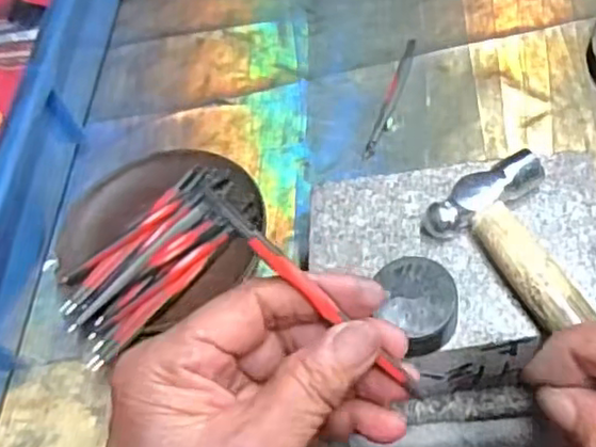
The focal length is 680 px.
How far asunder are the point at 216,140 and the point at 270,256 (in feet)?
0.772

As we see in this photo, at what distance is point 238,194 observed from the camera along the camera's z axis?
0.419 meters

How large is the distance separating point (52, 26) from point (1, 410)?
214mm

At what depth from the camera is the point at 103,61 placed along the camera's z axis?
0.510 meters

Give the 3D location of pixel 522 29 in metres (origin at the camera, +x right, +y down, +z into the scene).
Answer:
(0.156, -0.134, 0.444)

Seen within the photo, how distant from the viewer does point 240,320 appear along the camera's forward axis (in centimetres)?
23.3

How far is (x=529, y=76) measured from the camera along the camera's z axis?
427 mm

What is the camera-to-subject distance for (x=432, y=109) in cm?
43.5

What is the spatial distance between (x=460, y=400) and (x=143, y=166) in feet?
0.778

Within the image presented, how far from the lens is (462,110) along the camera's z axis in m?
0.431

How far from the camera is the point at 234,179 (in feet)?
1.386

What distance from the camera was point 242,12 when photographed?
1.668 feet

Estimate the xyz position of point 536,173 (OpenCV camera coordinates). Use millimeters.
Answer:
(114, -24, 311)

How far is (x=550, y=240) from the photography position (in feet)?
1.014

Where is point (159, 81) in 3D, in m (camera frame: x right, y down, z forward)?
(-0.094, -0.102, 0.496)

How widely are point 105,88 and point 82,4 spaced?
0.194ft
